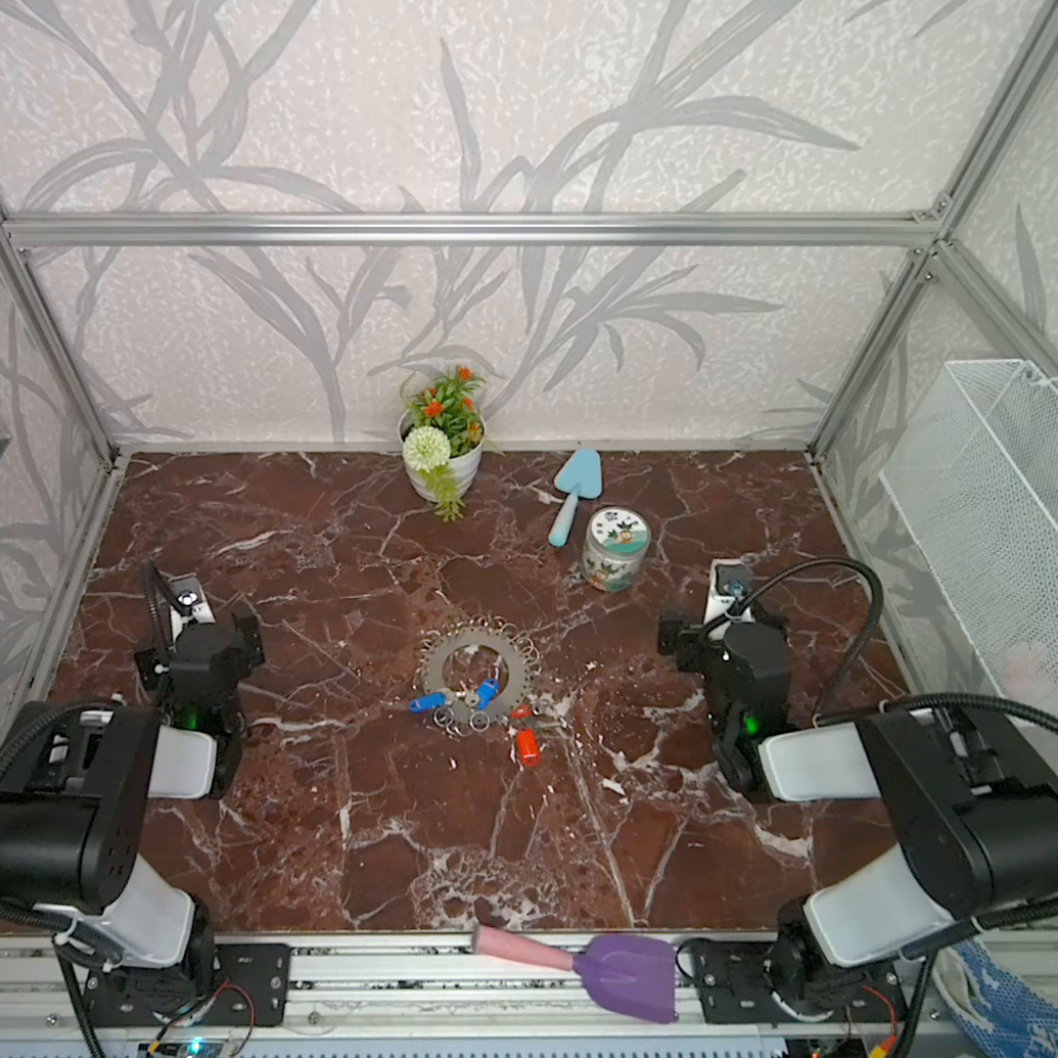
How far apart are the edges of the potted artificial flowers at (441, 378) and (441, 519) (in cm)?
20.5
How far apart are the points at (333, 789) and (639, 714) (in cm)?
38.8
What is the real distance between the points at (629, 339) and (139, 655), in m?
0.814
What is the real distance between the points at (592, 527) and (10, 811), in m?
0.758
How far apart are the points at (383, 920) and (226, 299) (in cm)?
82.3
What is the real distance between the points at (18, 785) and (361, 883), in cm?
45.1
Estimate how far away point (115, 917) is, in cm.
52.8
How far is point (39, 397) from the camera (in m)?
1.099
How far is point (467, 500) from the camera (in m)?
1.171
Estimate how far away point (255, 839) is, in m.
0.848
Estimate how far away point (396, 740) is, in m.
0.921
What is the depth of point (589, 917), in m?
0.795
